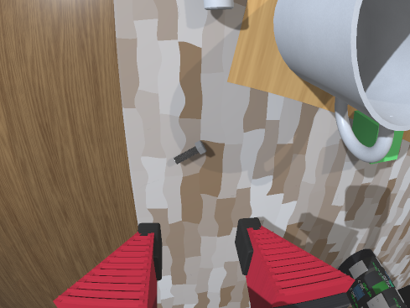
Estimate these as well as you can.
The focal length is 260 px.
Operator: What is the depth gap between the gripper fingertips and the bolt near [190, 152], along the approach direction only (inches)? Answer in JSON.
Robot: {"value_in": 3}
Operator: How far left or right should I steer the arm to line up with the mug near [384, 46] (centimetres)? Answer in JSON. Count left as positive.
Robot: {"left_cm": -14}
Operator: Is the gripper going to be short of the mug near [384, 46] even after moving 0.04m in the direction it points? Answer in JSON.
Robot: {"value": true}
